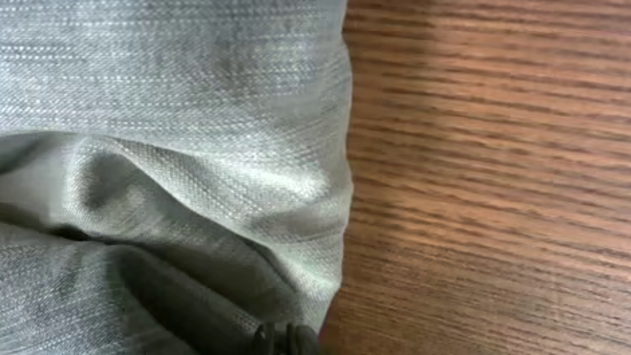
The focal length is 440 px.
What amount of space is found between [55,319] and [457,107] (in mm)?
98

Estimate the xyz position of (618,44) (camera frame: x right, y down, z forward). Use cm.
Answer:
(5.8, -2.5, 8.6)

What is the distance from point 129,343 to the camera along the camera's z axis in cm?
8.8

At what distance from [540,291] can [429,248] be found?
2.8 cm

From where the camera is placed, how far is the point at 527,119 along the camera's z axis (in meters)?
0.095

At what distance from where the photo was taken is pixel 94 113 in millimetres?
79

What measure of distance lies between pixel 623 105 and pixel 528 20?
2.5 centimetres

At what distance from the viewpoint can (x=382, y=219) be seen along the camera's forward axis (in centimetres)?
11.1

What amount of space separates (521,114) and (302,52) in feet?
0.166

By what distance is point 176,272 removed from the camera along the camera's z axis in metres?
0.101

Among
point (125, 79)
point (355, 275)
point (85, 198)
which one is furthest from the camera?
point (355, 275)

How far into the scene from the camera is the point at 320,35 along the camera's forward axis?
7.7 cm

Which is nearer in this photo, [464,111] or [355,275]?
[464,111]

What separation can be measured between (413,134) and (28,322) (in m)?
0.095

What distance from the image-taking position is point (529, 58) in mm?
90

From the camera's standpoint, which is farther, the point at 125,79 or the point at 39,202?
the point at 39,202

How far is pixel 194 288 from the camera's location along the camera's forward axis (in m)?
0.100

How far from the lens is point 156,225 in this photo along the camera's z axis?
99 mm

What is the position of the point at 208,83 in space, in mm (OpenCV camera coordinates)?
(-18, -16, 74)

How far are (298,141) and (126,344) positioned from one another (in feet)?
0.181

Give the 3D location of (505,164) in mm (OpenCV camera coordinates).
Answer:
(42, -3, 99)

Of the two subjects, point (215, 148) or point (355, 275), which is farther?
point (355, 275)

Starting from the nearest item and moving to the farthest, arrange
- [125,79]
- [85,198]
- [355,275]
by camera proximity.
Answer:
[125,79], [85,198], [355,275]
